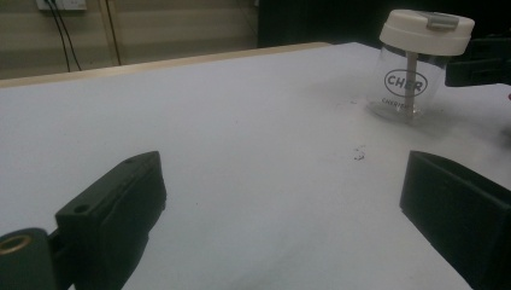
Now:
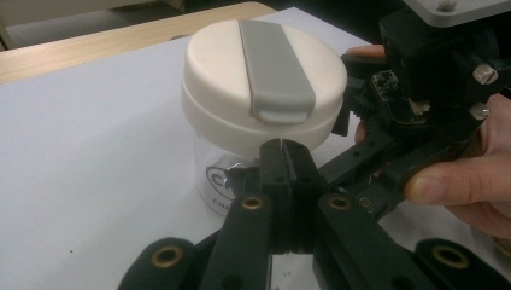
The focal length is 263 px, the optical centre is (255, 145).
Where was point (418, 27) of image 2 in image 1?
out of view
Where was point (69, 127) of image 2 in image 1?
[219, 83]
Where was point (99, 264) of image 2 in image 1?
[250, 128]
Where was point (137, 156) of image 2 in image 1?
[261, 96]
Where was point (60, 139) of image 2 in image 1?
[216, 86]
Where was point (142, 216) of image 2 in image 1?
[269, 116]
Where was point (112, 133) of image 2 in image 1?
[244, 86]
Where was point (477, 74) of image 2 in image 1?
out of view
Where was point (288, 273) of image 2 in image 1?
[363, 146]
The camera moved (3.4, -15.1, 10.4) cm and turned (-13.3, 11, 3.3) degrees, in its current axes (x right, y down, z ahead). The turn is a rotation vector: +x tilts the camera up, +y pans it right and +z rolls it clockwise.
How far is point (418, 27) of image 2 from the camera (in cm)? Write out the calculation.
Same point in image 1: out of view, so can't triangulate
Depth: about 10.8 cm
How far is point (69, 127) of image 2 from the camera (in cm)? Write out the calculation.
Same point in image 1: (219, 83)
Lens distortion: small
Without the rotation = (219, 83) rotated by (13.3, -11, -3.3) degrees = (153, 12)
Disparity in y = 12 - 127 = -115 px
Pixels from centre = 12 - 145 = -133 px
Depth = (focal length * move down - pixels from centre * move ahead) / disparity = (263 * (-15.1) - (-133) * 10.4) / (-115) = (-3971.3 - (-1383.2)) / (-115) = -2588.1 / (-115) = 22.5 cm
